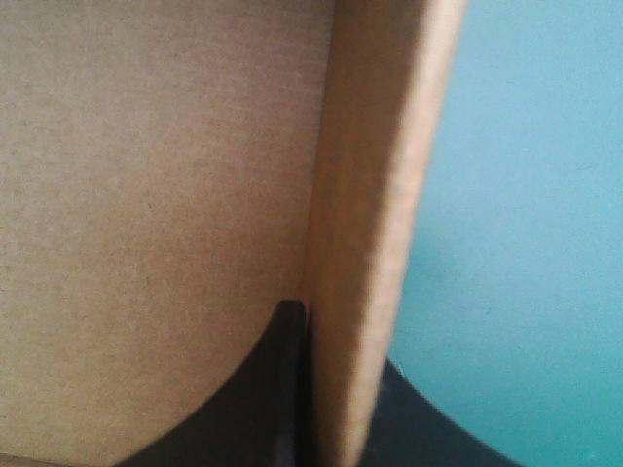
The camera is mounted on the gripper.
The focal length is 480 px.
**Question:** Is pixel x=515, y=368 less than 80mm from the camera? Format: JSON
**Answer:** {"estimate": false}

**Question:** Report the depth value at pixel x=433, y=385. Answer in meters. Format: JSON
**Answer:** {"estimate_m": 0.169}

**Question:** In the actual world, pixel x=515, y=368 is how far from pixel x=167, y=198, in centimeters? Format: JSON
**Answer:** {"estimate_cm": 13.0}

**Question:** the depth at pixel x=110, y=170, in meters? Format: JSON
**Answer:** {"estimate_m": 0.148}

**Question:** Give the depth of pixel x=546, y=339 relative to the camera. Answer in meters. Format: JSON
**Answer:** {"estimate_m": 0.168}

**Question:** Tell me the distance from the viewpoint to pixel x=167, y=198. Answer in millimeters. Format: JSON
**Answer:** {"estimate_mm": 142}

